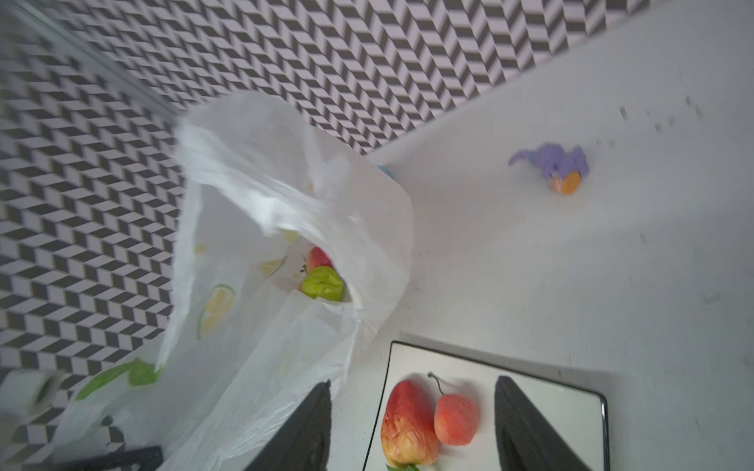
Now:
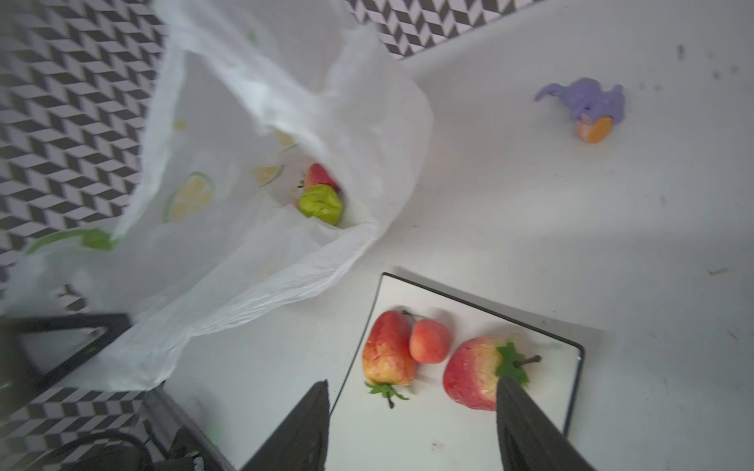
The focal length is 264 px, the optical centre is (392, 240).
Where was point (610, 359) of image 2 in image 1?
[633, 405]
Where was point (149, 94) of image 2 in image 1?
[164, 197]
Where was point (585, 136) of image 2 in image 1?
[559, 190]
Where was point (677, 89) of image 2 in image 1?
[627, 142]
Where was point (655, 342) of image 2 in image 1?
[673, 380]
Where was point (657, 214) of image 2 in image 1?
[641, 252]
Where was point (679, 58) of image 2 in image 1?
[622, 117]
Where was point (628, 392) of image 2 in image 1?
[661, 440]
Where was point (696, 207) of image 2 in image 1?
[673, 241]
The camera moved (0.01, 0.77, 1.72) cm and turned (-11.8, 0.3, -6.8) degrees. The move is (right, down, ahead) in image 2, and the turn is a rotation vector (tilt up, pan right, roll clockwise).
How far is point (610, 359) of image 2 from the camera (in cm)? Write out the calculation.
In image 1: (633, 405)
Lens distortion: small, but non-square pixels can throw off triangulation
Depth by eye ≈ 20.3 cm
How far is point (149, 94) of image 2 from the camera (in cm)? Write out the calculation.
In image 1: (164, 197)
Lens distortion: small, but non-square pixels can throw off triangulation
Depth by eye ≈ 56.2 cm
